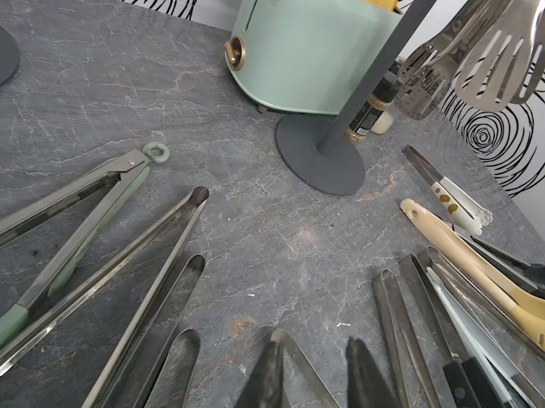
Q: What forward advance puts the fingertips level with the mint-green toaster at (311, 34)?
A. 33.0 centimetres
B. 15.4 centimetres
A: A
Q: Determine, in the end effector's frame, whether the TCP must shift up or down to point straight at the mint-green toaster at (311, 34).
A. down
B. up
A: B
